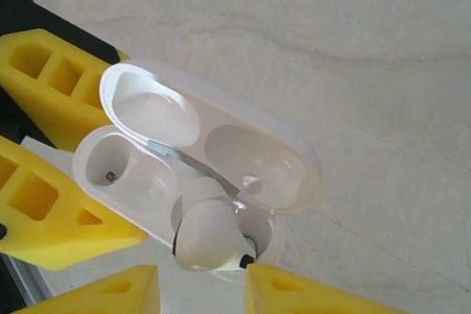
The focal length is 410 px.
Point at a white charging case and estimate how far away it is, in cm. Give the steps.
Location: (155, 105)
Edge pixels: (155, 238), (230, 97)
Apparent size = √((230 − 155)² + (238 − 97)²) = 160 px
Real size ≈ 4.0 cm
Distance = focal length × real size / apparent size = 410 × 4.0 / 160 = 10.2 cm
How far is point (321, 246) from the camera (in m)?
0.341
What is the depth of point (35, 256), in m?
0.109
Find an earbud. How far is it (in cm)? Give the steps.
Location: (210, 242)
Edge pixels: (183, 195), (225, 270)
Apparent size = √((225 − 183)² + (270 − 195)²) = 86 px
Real size ≈ 2.1 cm
Distance = focal length × real size / apparent size = 410 × 2.1 / 86 = 10.0 cm
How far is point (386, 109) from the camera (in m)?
0.357
